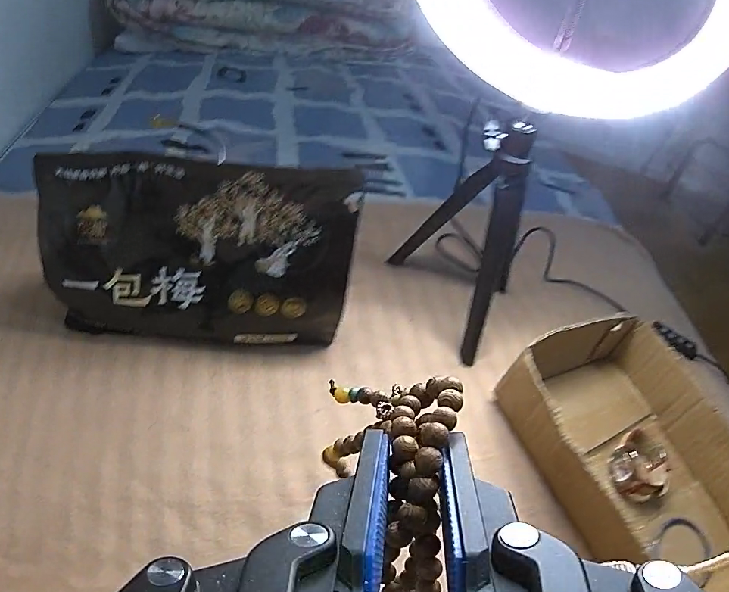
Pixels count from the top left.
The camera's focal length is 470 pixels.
1. Between the spot at column 62, row 321 and the dark snack bag located at column 197, row 259, how far is it? Give it in cm.
14.2 centimeters.
2. So is the dark snack bag located at column 197, row 259 further from the camera than 41 centimeters, would you say?
No.
3. Say whether the spot at column 62, row 321 is located less than 60 centimeters from the camera that shot this.
Yes.
4. Between the spot at column 263, row 565 and the spot at column 644, row 362, what's closest to the camera?
The spot at column 263, row 565.
5. Could you estimate how far the spot at column 459, row 449 is from the camera? Give it in cm.
10.3 centimeters.
6. How distant is the spot at column 644, row 362 from the spot at column 263, row 565? Give it in cm.
42.5 centimeters.
